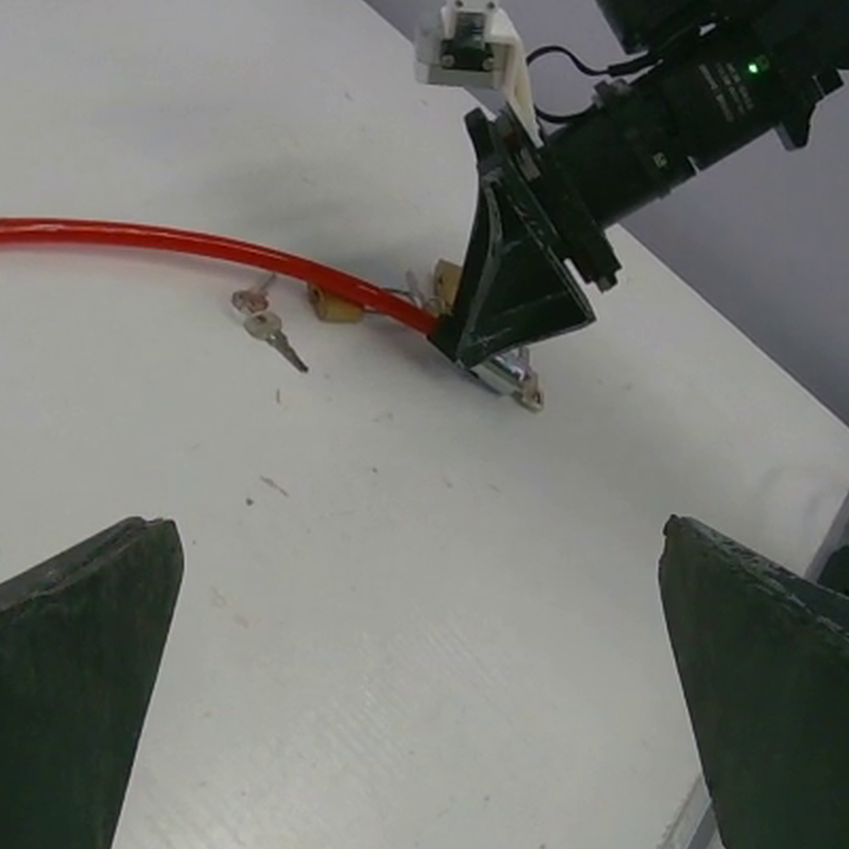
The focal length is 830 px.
Q1. Identify whether the small key at x=265, y=322 is left or right of the gripper in the image.
A1. left

Q2. How far ahead of your fingertips is the small key at x=265, y=322, counting only the way the gripper faces? (in inches) Round it. Write numbers in words.
A2. ten inches

